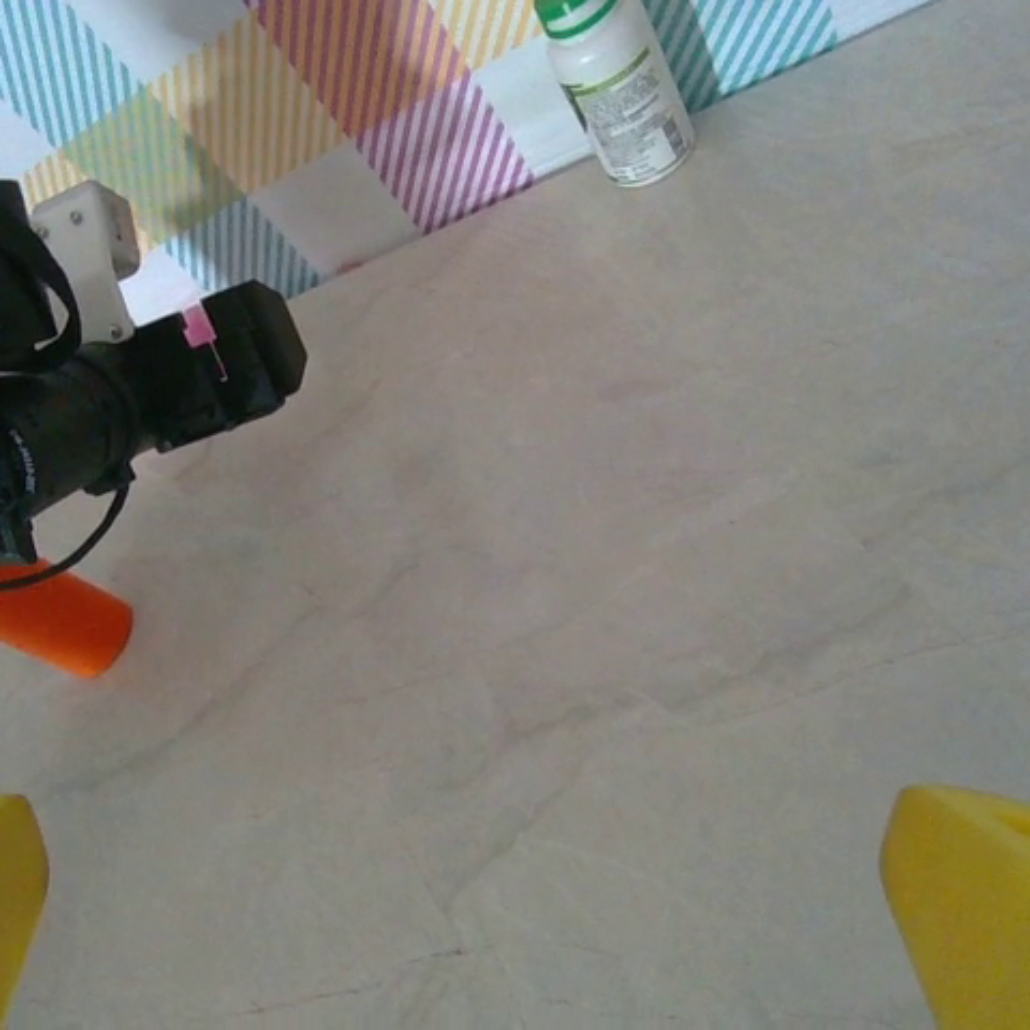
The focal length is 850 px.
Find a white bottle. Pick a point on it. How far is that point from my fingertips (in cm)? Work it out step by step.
Where the fingertips would meet: at (458, 835), depth ≈ 9.3 cm
White bottle: at (621, 97), depth ≈ 41.6 cm
Forward = object depth - fingertip depth = 41.6 - 9.3 = 32.3 cm
Right of the fingertips ≈ 8.6 cm
Down from the fingertips ≈ -24.4 cm
Total distance = √(forward² + right² + down²) = √(32.3² + 8.6² + (-24.4)²) = 41.4 cm
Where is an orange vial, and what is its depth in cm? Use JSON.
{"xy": [26, 612], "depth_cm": 47.4}
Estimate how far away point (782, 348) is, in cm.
35.7
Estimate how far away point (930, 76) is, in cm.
38.6
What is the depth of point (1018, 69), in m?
0.361
